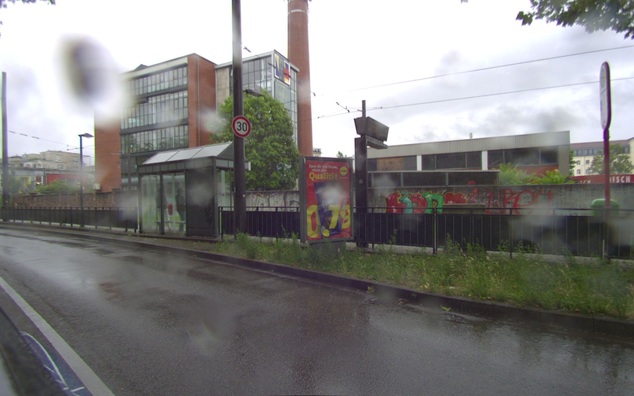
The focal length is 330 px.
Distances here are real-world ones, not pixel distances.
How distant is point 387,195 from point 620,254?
11.8 m

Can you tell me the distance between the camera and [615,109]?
562cm

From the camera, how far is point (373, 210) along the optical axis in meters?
7.86

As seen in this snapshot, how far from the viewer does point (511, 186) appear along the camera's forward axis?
15.6 m

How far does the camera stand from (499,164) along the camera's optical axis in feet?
69.2

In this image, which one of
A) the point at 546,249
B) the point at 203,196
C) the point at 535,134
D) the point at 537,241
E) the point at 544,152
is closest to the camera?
the point at 546,249

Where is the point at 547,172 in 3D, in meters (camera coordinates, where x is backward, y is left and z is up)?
(-16.14, -11.53, 1.19)

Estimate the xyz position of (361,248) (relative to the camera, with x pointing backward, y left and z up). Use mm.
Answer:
(-7912, -1195, -1206)

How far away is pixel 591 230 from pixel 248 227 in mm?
7874

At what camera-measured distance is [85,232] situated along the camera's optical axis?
596 inches

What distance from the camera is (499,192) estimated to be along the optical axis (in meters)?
15.6

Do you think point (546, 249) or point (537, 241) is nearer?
point (546, 249)

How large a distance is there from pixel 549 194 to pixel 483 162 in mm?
6331

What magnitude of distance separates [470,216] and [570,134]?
1761 centimetres

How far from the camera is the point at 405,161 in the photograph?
2338cm

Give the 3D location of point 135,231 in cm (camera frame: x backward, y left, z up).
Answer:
(-1294, 693, -133)

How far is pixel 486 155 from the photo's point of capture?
2113 cm

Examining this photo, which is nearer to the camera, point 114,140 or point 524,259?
point 524,259

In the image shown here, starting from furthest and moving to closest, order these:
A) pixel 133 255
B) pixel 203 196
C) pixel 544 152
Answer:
pixel 544 152 > pixel 203 196 > pixel 133 255

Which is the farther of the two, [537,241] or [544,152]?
[544,152]

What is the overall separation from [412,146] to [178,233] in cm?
1725

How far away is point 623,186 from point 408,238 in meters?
14.1

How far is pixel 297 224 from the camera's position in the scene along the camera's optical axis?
8903mm
